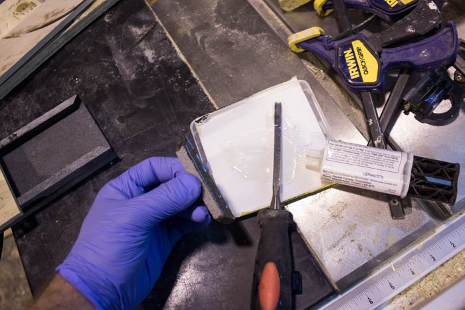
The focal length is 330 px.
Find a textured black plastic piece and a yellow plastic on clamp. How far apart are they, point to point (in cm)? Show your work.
Textured black plastic piece: pixel (433, 186), depth ≈ 28.2 cm
Yellow plastic on clamp: pixel (303, 37), depth ≈ 34.2 cm
Gap in the image plane ≈ 17.8 cm
Depth gap = 34.2 - 28.2 = 6.0 cm
Distance = √(gap in the image plane² + depth gap²) = √(17.8² + 6.0²) = 18.8 cm
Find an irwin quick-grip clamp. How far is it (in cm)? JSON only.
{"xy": [374, 58], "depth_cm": 32.0}
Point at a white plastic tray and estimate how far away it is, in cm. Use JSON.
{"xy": [254, 141], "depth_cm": 34.3}
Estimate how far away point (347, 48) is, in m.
0.330
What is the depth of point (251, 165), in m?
0.338
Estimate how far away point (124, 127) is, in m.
0.375
